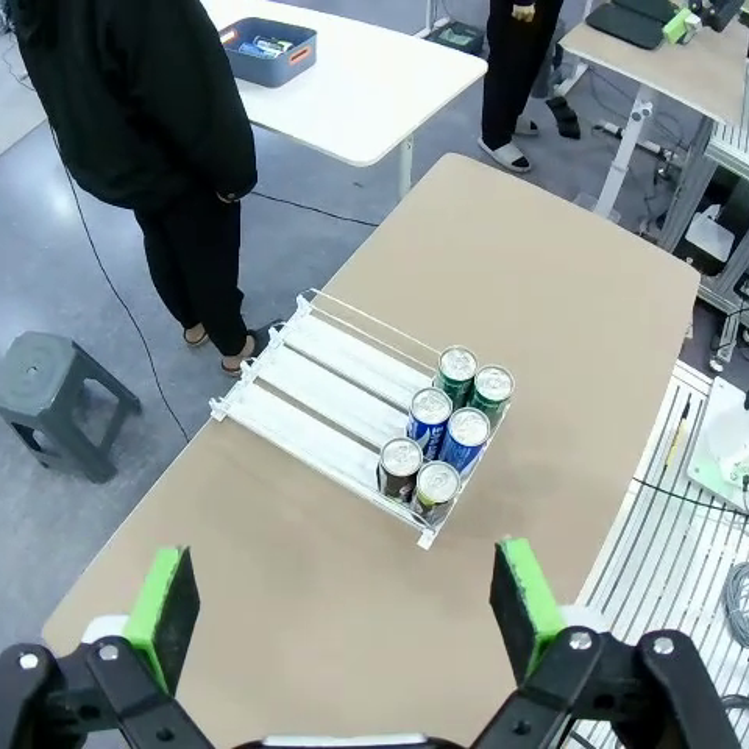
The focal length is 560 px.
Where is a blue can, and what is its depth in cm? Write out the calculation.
Pixel: (431, 406)
Opposite edges: (408, 418), (444, 428)
Apparent size = √((444 - 408)² + (428 - 418)²) = 37 px
Physical size ≈ 4.6 cm
Depth = focal length · physical size / apparent size = 560 · 4.6 / 37 = 69.6 cm
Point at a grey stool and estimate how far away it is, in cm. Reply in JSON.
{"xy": [42, 373], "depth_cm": 144.7}
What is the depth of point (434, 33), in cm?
298.6
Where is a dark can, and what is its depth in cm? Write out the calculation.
Pixel: (400, 461)
Opposite edges: (379, 462), (415, 473)
Apparent size = √((415 - 379)² + (473 - 462)²) = 38 px
Physical size ≈ 4.5 cm
Depth = focal length · physical size / apparent size = 560 · 4.5 / 38 = 66.3 cm
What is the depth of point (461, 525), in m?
0.751
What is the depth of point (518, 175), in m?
2.394
